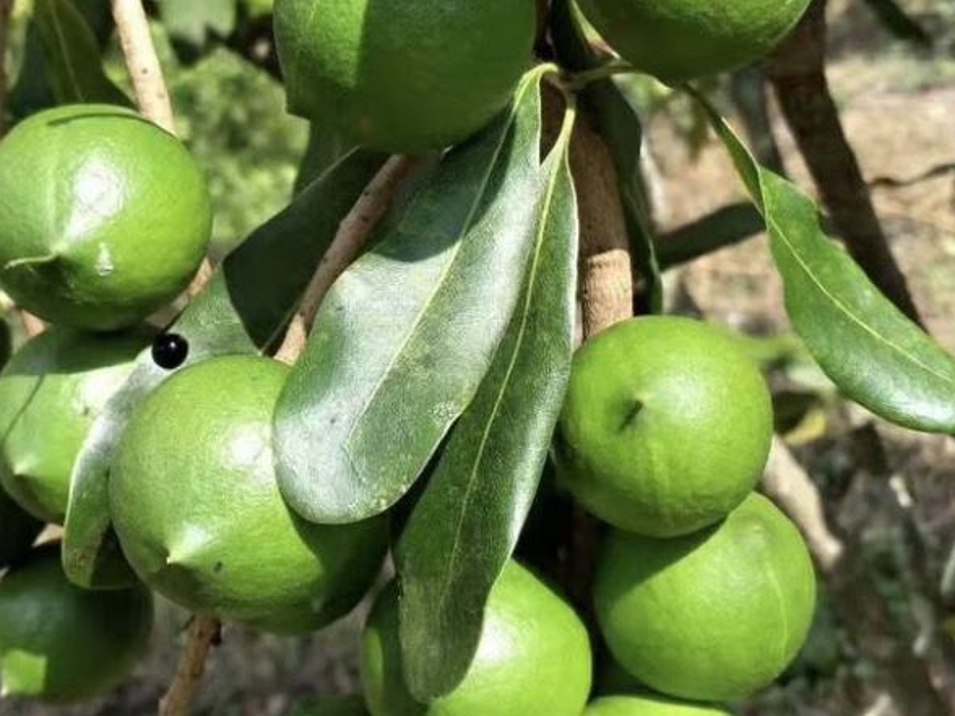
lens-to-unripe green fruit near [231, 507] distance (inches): 10.4
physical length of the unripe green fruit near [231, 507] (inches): 1.4
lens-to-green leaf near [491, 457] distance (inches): 10.2
